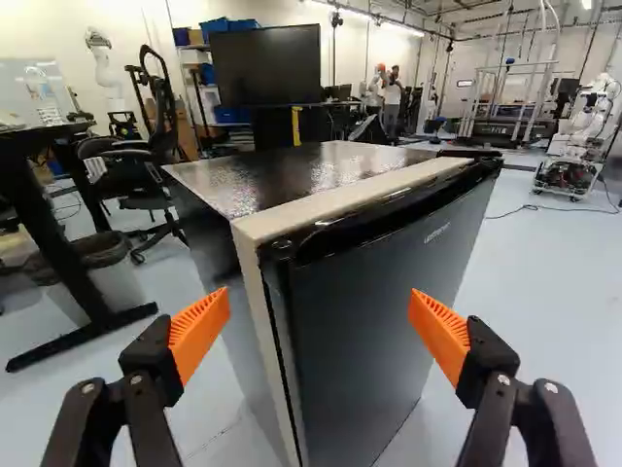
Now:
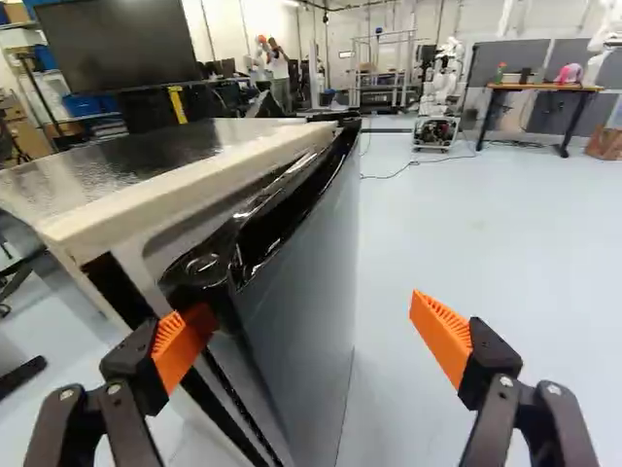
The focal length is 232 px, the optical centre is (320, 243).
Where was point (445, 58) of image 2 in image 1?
[593, 96]
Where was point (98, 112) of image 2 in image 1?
[235, 121]
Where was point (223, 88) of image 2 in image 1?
[335, 110]
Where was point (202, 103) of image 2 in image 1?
[315, 122]
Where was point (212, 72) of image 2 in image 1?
[329, 96]
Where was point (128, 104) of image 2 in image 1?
[258, 118]
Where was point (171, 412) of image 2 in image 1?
[235, 384]
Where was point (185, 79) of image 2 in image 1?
[307, 101]
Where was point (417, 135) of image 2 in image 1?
[540, 176]
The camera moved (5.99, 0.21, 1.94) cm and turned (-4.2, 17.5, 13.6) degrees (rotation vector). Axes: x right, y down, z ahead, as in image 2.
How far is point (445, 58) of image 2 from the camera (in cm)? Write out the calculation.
Match in image 1: (593, 96)
Lens distortion: too large to triangulate
Depth by eye ≈ 233.9 cm
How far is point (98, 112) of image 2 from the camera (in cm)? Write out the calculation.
Match in image 1: (235, 121)
Lens distortion: too large to triangulate
Depth by eye ≈ 334.8 cm
